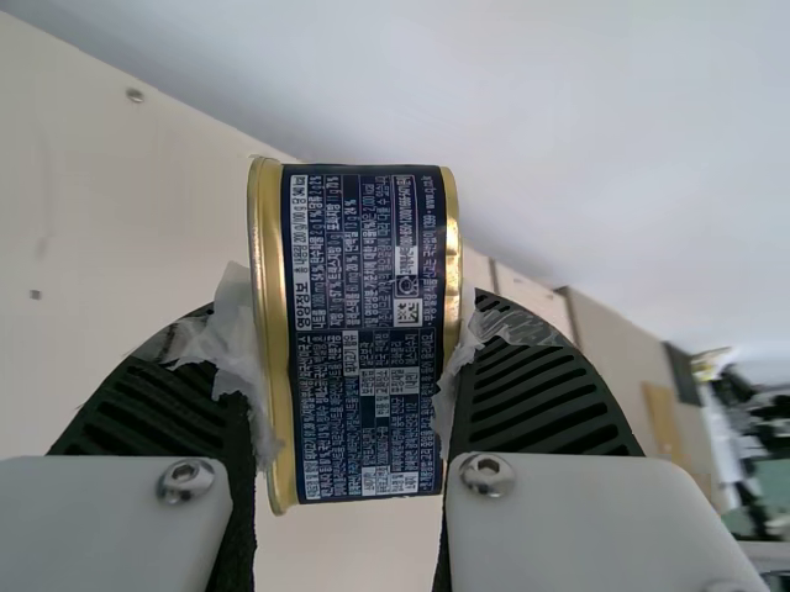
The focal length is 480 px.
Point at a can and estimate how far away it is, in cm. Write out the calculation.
Pixel: (364, 334)
Edge pixels: (260, 336), (458, 321)
Apparent span = sqrt((458 - 260)^2 + (336 - 321)^2) = 199 px
Physical span: about 4.4 cm
Distance = focal length * physical span / apparent span = 480 * 4.4 / 199 = 10.6 cm
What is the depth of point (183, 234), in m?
0.43
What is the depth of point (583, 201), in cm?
74.5
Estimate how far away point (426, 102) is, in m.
0.56
